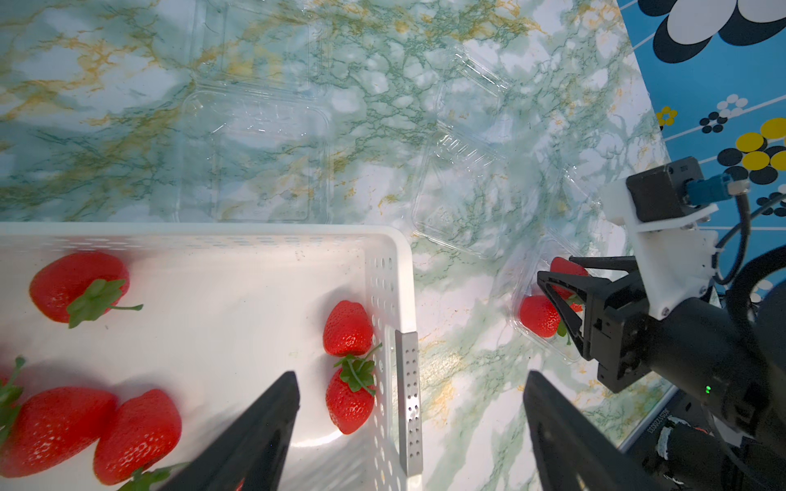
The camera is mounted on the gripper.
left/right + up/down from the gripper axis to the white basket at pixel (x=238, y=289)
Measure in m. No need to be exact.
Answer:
You'd move 0.13 m left and 0.05 m down.
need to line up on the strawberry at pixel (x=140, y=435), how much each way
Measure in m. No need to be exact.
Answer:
You'd go 0.16 m left and 0.09 m down.
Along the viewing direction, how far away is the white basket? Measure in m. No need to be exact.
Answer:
I'd estimate 0.22 m.
